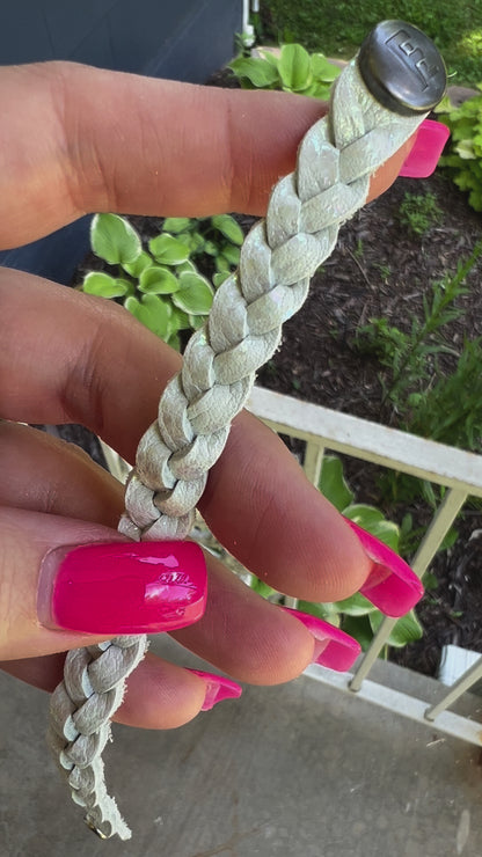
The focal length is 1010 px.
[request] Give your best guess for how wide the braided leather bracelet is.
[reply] 1.1 cm
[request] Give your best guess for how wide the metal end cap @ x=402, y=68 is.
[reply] 1.4 cm
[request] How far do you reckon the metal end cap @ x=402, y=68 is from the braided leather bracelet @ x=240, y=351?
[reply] 4.7 cm
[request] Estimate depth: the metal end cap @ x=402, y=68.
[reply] 14.6 cm
